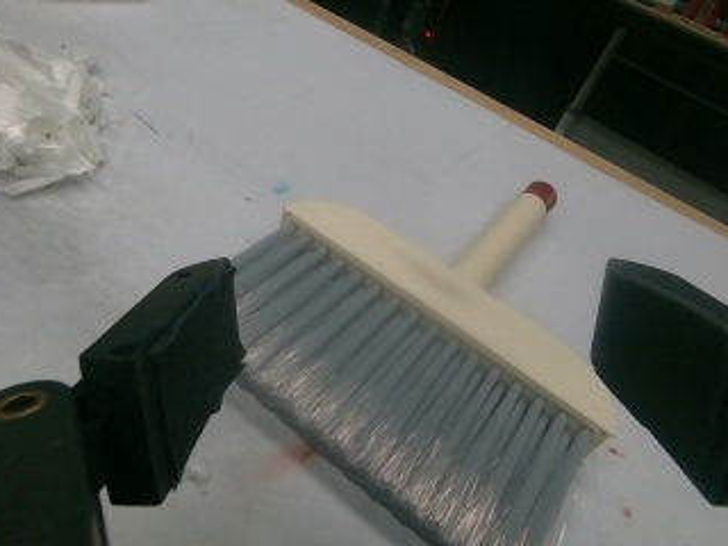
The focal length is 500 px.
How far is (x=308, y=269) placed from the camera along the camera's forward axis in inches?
8.21

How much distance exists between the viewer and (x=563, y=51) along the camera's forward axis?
1528 mm

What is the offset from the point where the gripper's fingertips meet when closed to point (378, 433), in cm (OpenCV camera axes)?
(-0.7, 4.7, 5.2)

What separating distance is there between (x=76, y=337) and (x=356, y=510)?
0.110m

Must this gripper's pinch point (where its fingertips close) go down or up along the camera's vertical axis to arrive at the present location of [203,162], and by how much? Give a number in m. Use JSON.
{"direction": "up", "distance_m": 0.065}

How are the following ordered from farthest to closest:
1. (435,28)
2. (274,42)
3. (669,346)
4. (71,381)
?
(435,28), (274,42), (71,381), (669,346)

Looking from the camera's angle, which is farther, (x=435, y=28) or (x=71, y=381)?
(x=435, y=28)

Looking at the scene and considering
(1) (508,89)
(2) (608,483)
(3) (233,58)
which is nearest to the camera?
(2) (608,483)

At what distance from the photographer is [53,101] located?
219 millimetres

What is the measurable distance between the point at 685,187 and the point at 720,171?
3.73 inches

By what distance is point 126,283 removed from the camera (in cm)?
19.2

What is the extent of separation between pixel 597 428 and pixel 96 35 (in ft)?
1.250

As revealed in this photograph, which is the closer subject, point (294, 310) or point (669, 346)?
point (669, 346)

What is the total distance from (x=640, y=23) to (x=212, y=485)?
59.77 inches

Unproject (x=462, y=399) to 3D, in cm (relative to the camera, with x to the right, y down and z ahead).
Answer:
(3.6, 4.6, 18.0)

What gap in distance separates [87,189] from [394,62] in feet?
1.117

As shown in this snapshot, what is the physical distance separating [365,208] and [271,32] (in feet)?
0.841

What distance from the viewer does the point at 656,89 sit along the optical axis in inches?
55.46

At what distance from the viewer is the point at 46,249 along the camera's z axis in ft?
0.634

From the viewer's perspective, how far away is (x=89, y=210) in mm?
215

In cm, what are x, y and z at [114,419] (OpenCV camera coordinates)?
(-3.3, 1.9, 6.6)

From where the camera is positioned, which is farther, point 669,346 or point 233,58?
point 233,58

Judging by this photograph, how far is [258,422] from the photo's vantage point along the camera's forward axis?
0.166 metres

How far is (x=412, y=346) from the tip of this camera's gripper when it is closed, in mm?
84

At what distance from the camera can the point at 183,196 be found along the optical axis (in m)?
0.239

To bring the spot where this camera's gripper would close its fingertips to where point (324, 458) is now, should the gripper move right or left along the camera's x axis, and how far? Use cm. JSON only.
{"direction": "left", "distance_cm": 2.5}

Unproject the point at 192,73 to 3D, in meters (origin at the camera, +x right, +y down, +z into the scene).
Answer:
(-0.116, -0.135, 0.337)
